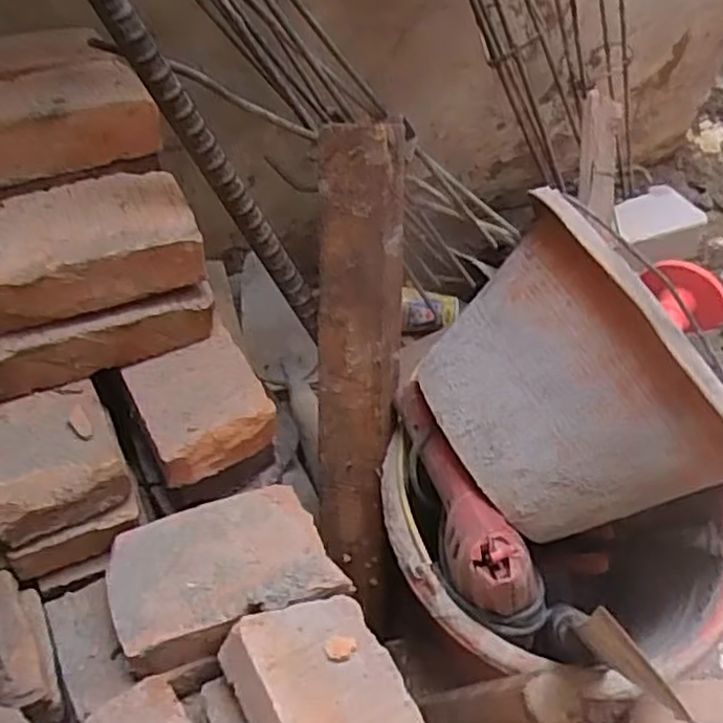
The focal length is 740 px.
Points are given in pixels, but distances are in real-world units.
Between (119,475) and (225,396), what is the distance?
3.75 inches

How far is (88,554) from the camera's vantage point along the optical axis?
0.540m

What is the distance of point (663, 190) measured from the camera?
1.140 meters

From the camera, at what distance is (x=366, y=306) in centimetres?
56.8

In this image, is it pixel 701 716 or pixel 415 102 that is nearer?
pixel 701 716

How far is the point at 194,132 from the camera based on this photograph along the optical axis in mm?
489

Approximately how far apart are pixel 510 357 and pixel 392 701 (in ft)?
0.756

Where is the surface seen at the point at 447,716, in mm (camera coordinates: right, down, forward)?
(63, 257, 534)

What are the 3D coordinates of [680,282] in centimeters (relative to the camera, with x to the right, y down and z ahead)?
(28.0, -7.0, 64.8)

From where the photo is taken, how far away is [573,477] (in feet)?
1.574

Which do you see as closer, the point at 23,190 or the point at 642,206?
the point at 23,190

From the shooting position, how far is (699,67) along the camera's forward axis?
1156mm

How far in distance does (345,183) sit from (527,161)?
0.623m

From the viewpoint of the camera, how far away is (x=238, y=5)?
0.567 meters

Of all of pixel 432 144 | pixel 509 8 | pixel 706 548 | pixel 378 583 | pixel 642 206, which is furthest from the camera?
pixel 642 206

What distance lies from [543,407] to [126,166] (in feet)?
1.161

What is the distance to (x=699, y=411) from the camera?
44.6 centimetres

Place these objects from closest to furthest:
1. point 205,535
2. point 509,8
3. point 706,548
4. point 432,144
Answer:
point 205,535 → point 706,548 → point 509,8 → point 432,144

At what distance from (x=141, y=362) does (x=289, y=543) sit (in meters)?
0.176

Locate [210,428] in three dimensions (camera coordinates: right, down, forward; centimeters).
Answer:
(-10.8, 4.7, 52.6)

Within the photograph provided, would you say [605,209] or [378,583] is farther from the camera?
[605,209]

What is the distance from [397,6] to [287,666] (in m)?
0.683

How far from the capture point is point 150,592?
48.4cm
